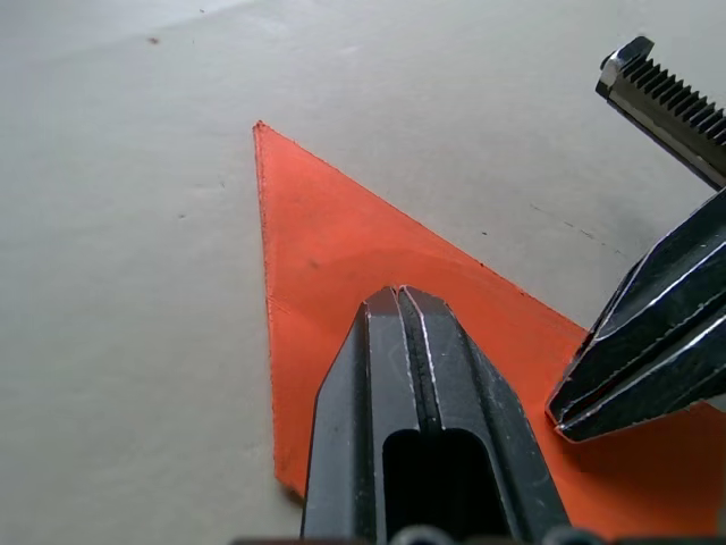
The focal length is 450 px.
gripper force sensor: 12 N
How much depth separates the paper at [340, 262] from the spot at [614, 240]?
1.2 inches
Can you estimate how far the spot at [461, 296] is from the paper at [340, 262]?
1.2 inches
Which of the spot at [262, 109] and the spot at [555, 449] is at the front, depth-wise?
The spot at [555, 449]
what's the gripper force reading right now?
The gripper force sensor reads 12 N.
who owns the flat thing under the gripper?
can't tell from the photo
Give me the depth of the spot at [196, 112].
5.0 inches
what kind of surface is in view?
plain grey, with a few small marks
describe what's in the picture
Two black gripper fingers are over a flat orange-red piece with a pointed corner, lying on a plain grey surface, with a toothed metal strip at the upper right.
